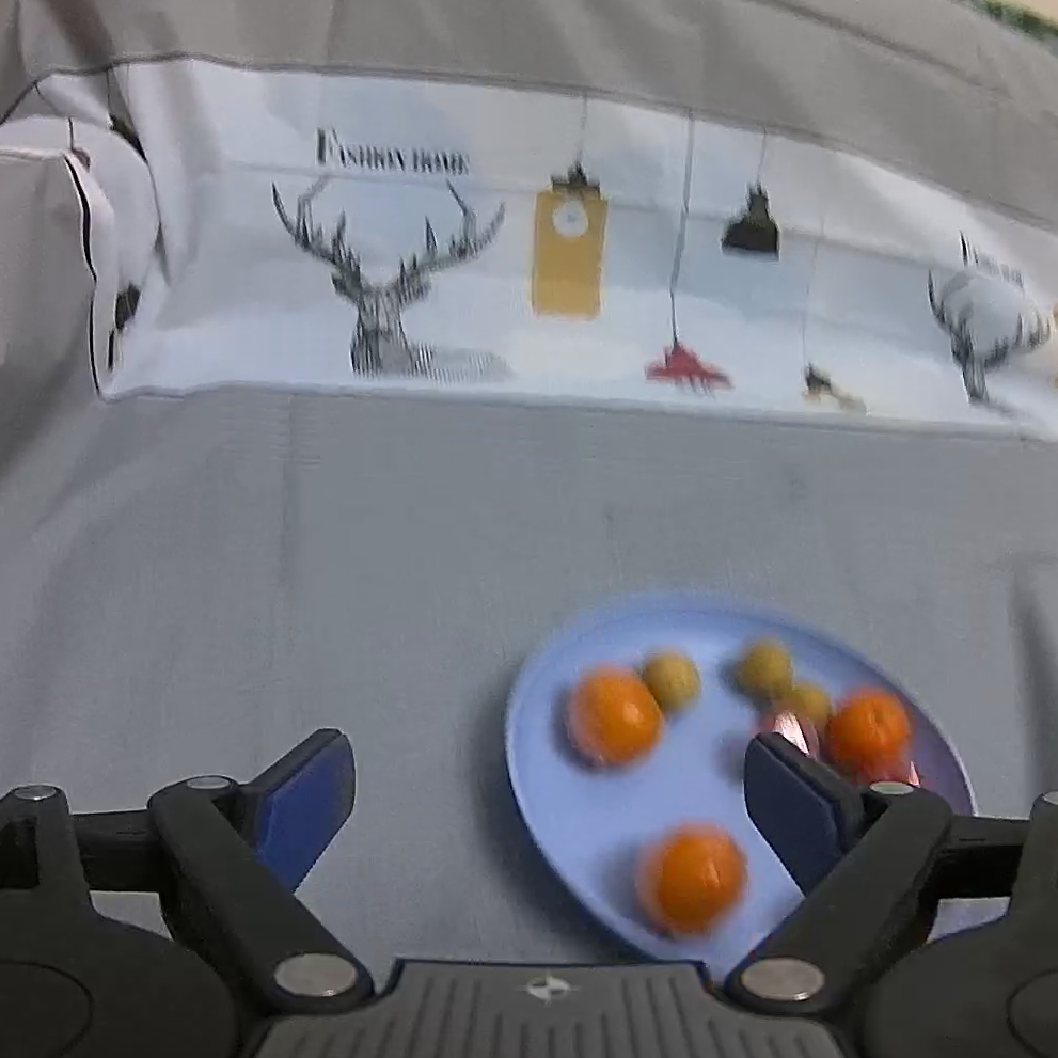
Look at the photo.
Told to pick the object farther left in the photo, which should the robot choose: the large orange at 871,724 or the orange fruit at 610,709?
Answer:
the orange fruit
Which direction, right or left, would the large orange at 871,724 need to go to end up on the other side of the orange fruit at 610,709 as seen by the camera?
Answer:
left
